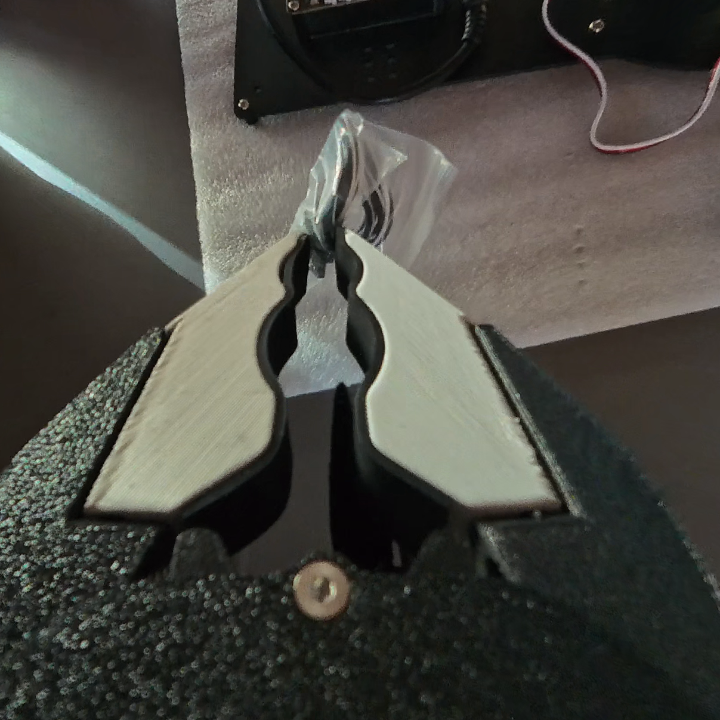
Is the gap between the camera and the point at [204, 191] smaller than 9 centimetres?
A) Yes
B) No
B
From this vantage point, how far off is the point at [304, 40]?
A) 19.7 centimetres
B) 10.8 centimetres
A
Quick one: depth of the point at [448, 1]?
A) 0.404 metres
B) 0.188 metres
B
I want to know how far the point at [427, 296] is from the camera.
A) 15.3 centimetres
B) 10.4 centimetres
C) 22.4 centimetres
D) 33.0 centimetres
B
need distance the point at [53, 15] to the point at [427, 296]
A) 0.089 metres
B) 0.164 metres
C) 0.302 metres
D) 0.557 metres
C
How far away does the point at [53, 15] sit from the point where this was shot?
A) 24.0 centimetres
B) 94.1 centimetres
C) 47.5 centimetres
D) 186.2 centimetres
A
